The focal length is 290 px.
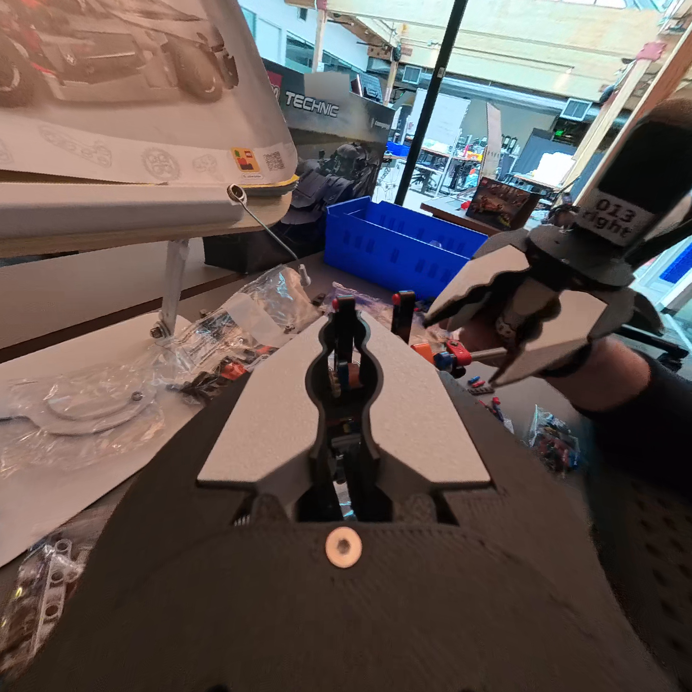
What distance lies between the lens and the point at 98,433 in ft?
0.725

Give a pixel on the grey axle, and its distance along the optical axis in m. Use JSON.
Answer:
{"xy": [486, 353], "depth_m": 0.158}

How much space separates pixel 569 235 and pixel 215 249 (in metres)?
0.441

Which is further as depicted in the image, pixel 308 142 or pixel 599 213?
pixel 308 142

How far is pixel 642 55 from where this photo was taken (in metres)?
4.070

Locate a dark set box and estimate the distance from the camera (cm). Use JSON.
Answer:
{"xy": [337, 123], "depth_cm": 46.9}

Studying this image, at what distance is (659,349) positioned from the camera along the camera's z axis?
0.472m

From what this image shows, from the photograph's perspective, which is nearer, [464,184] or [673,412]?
[673,412]

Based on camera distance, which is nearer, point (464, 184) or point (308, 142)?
point (308, 142)

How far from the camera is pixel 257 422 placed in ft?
0.253

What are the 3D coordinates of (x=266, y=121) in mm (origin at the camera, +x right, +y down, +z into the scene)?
(-59, -166, 214)

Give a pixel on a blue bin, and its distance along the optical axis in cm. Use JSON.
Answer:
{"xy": [393, 247], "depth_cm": 49.0}

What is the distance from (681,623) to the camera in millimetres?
194

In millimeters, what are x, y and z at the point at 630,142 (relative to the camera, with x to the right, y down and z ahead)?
(166, -118, 169)

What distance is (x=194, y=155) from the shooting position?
18.1 cm

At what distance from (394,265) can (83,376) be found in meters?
0.438

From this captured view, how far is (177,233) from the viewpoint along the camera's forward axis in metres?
0.183

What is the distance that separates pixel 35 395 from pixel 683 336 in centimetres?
437.6

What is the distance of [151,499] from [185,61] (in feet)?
0.841

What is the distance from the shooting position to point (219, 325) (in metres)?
0.312
